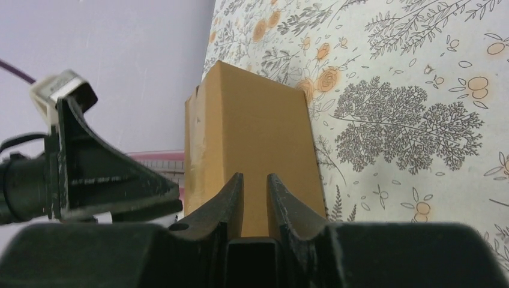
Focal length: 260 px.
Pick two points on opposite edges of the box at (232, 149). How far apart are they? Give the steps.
Physical size ≈ 14.2 cm
Endpoints: (185, 149), (313, 149)
Apparent size = 313 - 185 = 128 px
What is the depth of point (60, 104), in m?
0.21
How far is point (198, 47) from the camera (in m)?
0.74
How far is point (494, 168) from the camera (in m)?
0.17
